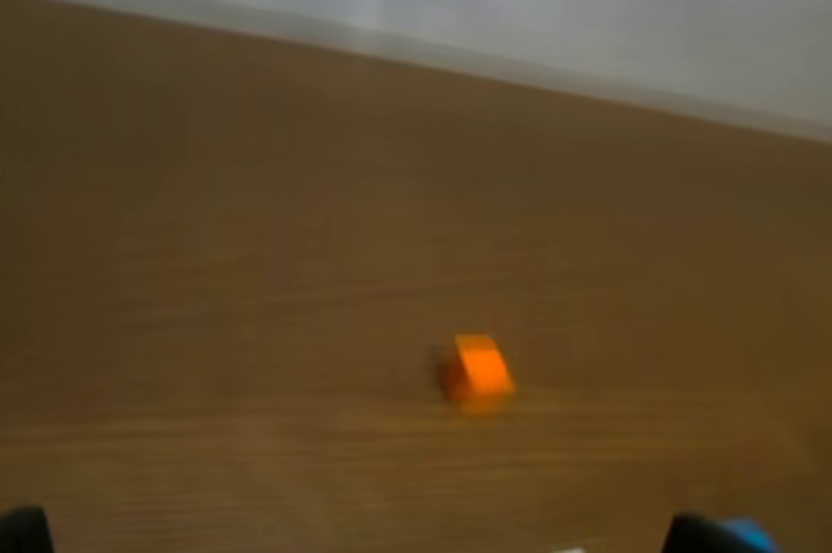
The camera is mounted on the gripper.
The breadth of the small orange cube near <476, 374> is about 1.5in.
The z-distance from the camera to the small orange cube near <476, 374> is 13.9in.
